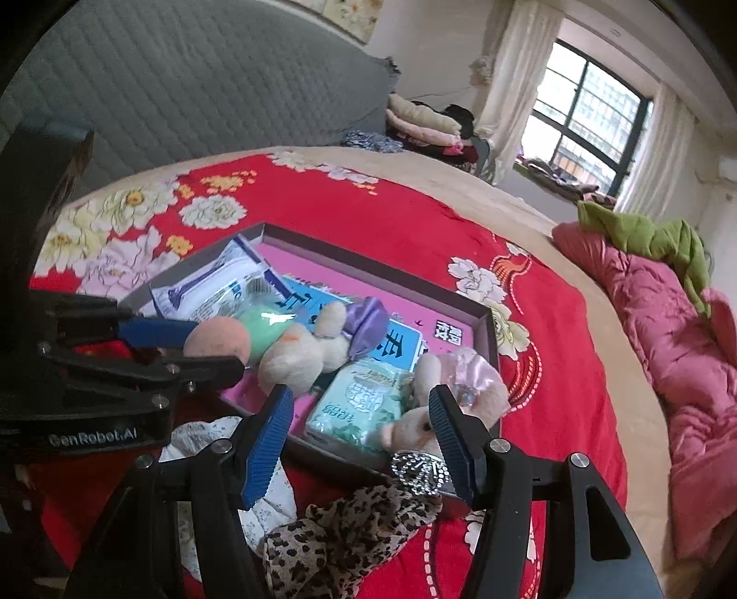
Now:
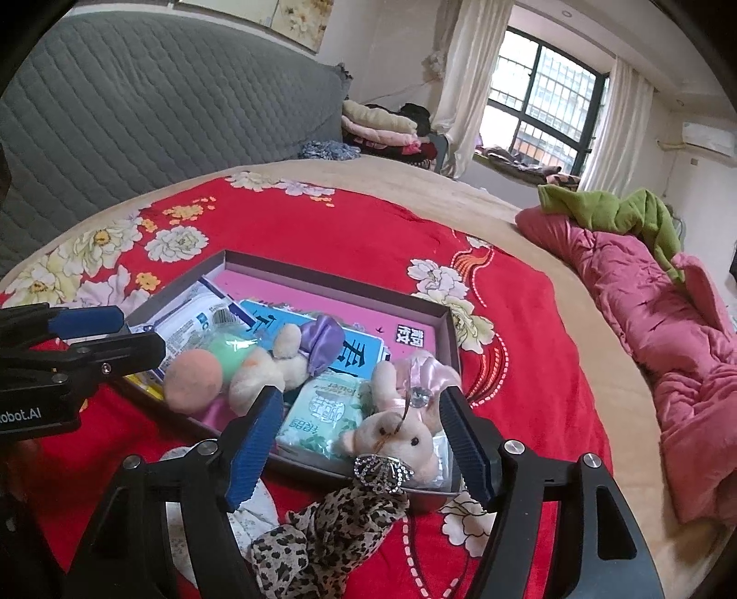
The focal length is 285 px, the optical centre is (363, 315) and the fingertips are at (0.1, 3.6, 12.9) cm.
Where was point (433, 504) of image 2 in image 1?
[458, 510]
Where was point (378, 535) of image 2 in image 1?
[404, 539]
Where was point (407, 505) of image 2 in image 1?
[439, 509]
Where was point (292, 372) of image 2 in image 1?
[332, 354]
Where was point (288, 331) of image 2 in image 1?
[333, 308]
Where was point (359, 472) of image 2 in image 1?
[398, 469]
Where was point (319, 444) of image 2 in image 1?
[354, 435]
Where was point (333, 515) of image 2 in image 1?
[364, 514]
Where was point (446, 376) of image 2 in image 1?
[491, 376]
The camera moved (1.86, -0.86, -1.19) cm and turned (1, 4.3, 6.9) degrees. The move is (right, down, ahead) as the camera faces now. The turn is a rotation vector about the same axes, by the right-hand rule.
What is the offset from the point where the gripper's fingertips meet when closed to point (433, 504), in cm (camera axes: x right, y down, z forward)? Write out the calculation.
In image 1: (458, 510)
Lens distortion: too large to triangulate
Depth by eye ≈ 15.2 cm
Right of the camera ≈ 4.6 cm
Down from the camera ≈ 12.3 cm
Offset = (right, down, depth) − fingertips = (4.6, 12.3, 15.2) − (0.1, 3.6, 12.9) = (4.5, 8.7, 2.3) cm
Would the fingertips close on that exact spot? no
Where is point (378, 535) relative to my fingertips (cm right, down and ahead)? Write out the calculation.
In image 1: (404, 539)
Lens distortion: too large to triangulate
Depth by eye ≈ 12.6 cm
Right of the camera ≈ 0.9 cm
Down from the camera ≈ 12.4 cm
Offset = (right, down, depth) − fingertips = (0.9, 12.4, 12.6) − (0.1, 3.6, 12.9) = (0.8, 8.8, -0.3) cm
Would the fingertips close on that exact spot? no
